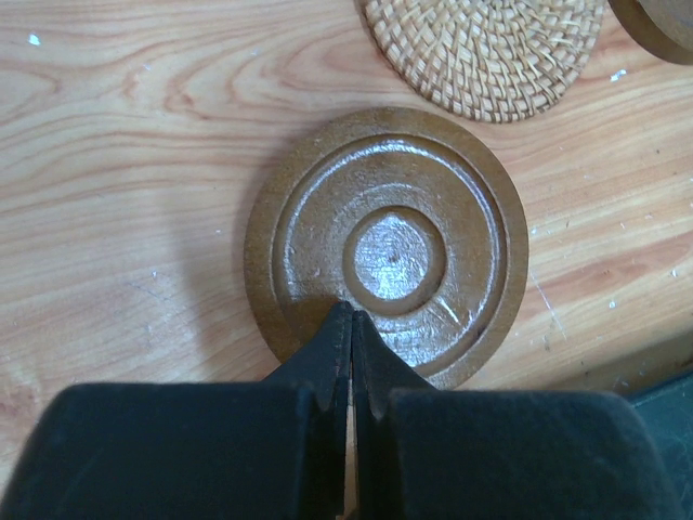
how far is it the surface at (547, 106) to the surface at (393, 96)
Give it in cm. 6.7 centimeters
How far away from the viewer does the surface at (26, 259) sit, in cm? 13.1 centimeters
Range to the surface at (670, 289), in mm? 204 millimeters
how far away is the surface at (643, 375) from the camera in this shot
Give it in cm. 20.4 centimeters
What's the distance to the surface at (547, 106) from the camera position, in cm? 17.3 centimeters
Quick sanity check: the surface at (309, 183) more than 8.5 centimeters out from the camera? Yep
